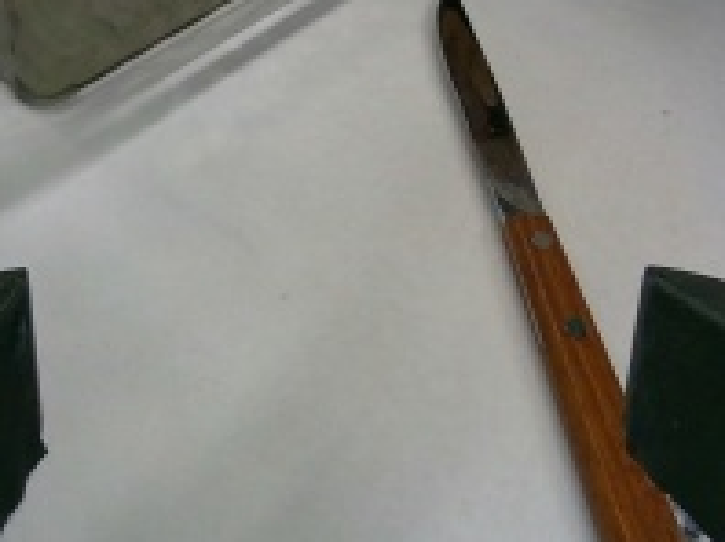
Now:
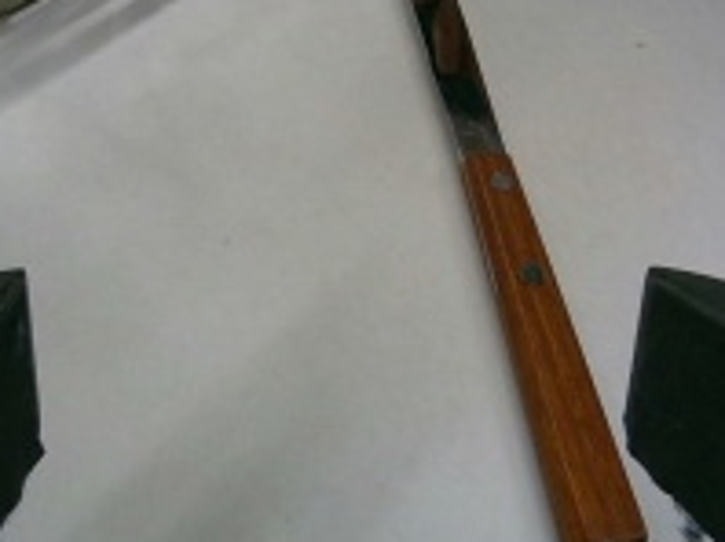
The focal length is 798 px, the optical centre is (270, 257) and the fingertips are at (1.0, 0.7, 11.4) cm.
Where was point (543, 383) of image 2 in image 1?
[590, 430]
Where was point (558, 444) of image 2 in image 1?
[607, 488]
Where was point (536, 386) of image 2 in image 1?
[583, 433]
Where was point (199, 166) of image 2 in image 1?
[256, 227]
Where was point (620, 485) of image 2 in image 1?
[669, 526]
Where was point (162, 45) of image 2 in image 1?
[219, 115]
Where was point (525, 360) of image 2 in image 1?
[572, 409]
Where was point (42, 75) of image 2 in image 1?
[108, 143]
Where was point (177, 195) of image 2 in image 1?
[236, 254]
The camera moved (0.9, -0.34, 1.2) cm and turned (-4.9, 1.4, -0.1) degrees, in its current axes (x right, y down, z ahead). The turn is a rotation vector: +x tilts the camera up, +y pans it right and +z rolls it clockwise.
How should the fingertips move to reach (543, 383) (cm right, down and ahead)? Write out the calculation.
Same point in image 1: (590, 430)
Lens distortion: small
Corrected for the turn = (590, 430) rotated by (4.9, -1.4, 0.1) degrees = (563, 359)
Parallax in y = 359 − 383 = -24 px
Pixels from centre = 359 − 257 = 102 px
Depth = (focal length × move down − pixels from centre × move ahead) / parallax = (798 × (-0.34) − 102 × 1.2) / (-24) = (-271.32 − 122.4) / (-24) = -393.72 / (-24) = 16.4 cm
Right of the camera = (x − centre x) × depth / focal length = (543 − 270) × 16.4 / 798 = 5.6 cm
Down from the camera = (y − centre y) × depth / focal length = (383 − 257) × 16.4 / 798 = 2.6 cm
Offset = (right, down, depth) − fingertips = (5.6, 2.6, 16.4) − (1.0, 0.7, 11.4) = (4.6, 1.9, 5.0) cm
Would the fingertips close on that exact spot? no
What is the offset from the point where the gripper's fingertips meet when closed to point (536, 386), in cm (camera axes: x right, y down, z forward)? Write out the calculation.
Same point in image 1: (583, 433)
Lens distortion: small
Corrected for the turn = (583, 433) rotated by (4.9, -1.4, 0.1) degrees = (556, 362)
Parallax in y = 362 − 386 = -24 px
Pixels from centre = 362 − 257 = 105 px
Depth = (focal length × move down − pixels from centre × move ahead) / parallax = (798 × (-0.34) − 105 × 1.2) / (-24) = (-271.32 − 126) / (-24) = -397.32 / (-24) = 16.6 cm
Right of the camera = (x − centre x) × depth / focal length = (536 − 270) × 16.6 / 798 = 5.5 cm
Down from the camera = (y − centre y) × depth / focal length = (386 − 257) × 16.6 / 798 = 2.7 cm
Offset = (right, down, depth) − fingertips = (5.5, 2.7, 16.6) − (1.0, 0.7, 11.4) = (4.5, 2.0, 5.2) cm
Would the fingertips close on that exact spot? no
